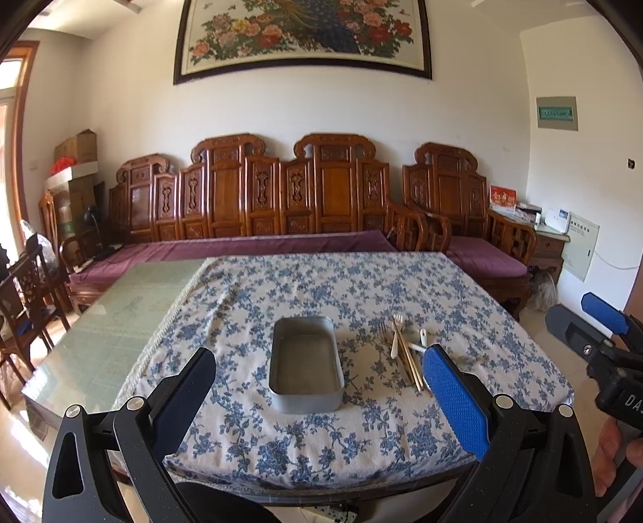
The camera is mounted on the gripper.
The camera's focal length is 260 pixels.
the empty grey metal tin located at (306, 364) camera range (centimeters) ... 47.9
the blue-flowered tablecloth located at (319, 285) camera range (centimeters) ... 77.7
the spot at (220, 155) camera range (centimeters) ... 149.9
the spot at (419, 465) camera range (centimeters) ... 28.3
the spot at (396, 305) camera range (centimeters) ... 67.2
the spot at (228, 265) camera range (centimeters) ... 91.0
